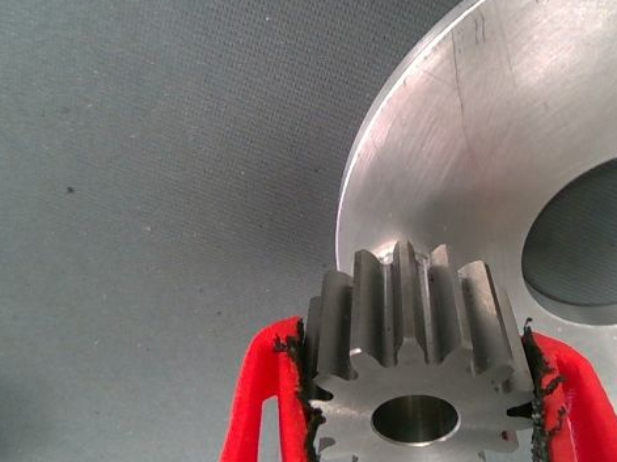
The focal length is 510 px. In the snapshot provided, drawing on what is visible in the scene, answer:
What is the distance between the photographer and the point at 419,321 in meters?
0.081

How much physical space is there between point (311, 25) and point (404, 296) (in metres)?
0.056

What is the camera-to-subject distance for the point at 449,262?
8.8 cm

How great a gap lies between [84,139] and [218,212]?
3.3 cm

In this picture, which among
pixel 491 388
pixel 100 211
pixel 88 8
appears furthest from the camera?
pixel 100 211

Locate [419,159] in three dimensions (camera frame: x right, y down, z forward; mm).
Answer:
(24, -15, 107)

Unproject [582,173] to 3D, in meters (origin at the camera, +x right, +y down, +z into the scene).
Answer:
(0.060, -0.012, 0.105)

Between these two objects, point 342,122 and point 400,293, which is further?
point 342,122

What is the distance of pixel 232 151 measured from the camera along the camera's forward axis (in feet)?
0.380

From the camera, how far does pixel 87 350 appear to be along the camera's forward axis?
154 mm

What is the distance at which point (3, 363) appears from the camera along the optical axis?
0.158 m

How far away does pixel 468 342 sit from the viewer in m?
0.076

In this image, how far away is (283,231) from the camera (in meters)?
0.127

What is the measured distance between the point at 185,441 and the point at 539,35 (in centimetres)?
16.2

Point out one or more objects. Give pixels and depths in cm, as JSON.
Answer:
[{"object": "plate", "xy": [494, 119], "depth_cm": 10.1}]

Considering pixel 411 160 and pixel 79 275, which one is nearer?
pixel 411 160

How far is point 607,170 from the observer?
11.2 centimetres

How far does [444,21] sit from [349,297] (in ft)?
0.184
